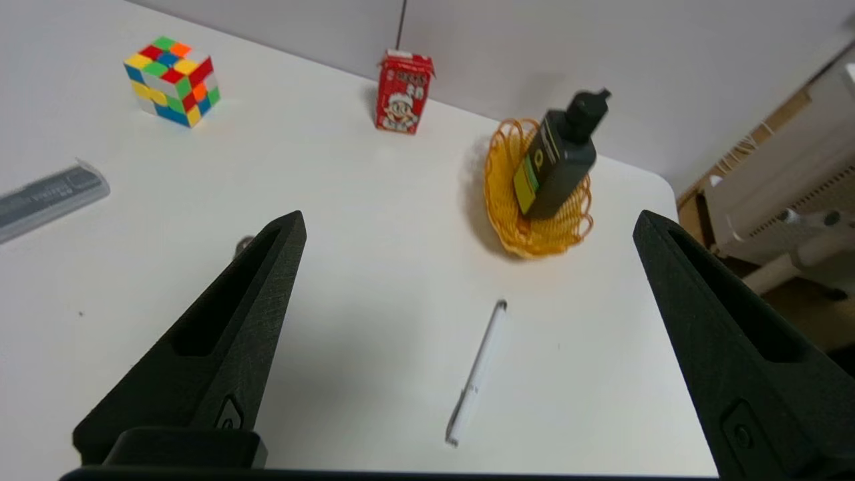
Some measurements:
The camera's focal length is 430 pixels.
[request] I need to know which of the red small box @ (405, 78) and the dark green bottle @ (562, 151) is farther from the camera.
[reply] the red small box
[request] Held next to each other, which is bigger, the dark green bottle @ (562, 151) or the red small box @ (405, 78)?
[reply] the dark green bottle
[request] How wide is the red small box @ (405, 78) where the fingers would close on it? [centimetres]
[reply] 5.3 cm
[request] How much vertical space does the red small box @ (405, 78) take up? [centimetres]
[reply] 9.0 cm
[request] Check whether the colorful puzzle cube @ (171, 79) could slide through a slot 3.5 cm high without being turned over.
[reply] no
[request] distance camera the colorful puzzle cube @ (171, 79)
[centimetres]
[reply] 40.9 cm
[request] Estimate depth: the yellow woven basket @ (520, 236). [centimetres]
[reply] 42.5 cm
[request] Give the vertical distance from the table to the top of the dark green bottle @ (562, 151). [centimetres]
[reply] 15.1 cm
